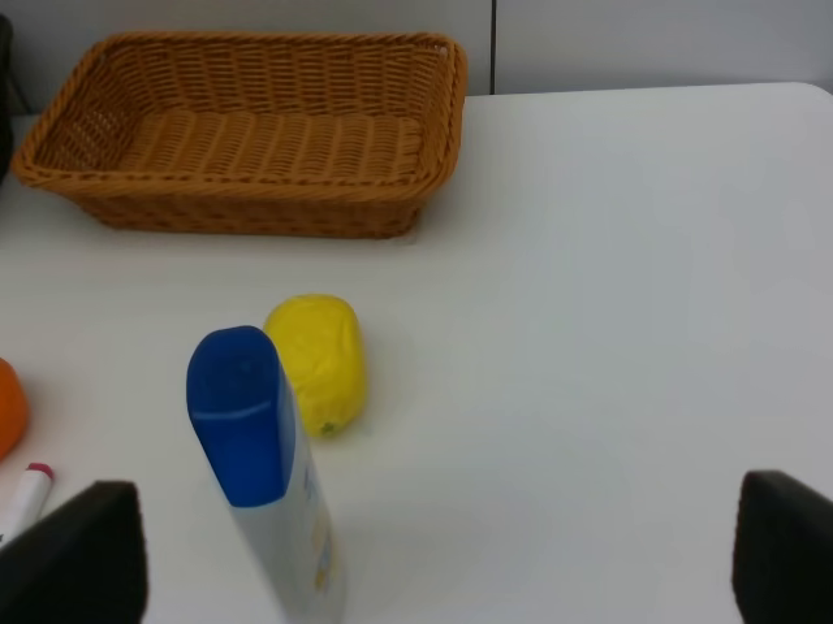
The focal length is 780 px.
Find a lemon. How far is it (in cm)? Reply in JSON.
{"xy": [314, 330], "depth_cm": 42.6}
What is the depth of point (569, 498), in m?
0.410
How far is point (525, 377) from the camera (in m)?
0.465
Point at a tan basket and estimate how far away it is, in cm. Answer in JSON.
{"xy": [241, 133], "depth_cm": 64.9}
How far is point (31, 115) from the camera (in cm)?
72.4
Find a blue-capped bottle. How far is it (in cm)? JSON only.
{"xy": [241, 399], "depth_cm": 24.8}
